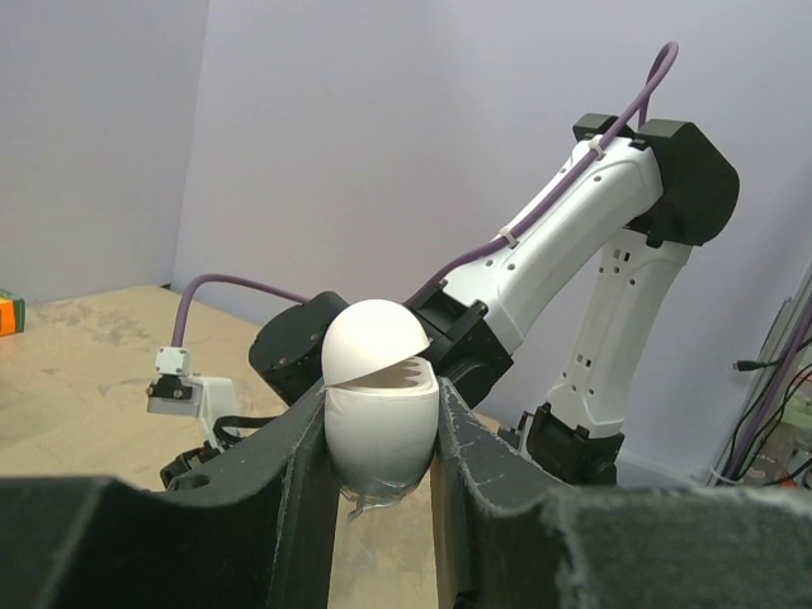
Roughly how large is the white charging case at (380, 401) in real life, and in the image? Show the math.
Real size: about 5.2 cm
Edge pixels: (376, 299), (386, 506)
Apparent size = sqrt((386 - 376)^2 + (506 - 299)^2) = 207 px
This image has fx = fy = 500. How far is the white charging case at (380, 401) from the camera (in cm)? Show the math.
Distance = focal length * real size / apparent size = 500 * 5.2 / 207 = 12.6 cm
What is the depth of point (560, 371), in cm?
80.1
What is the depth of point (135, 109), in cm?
78.6
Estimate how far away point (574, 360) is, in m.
0.478
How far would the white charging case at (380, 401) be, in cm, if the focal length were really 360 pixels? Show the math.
Distance = focal length * real size / apparent size = 360 * 5.2 / 207 = 9.0 cm
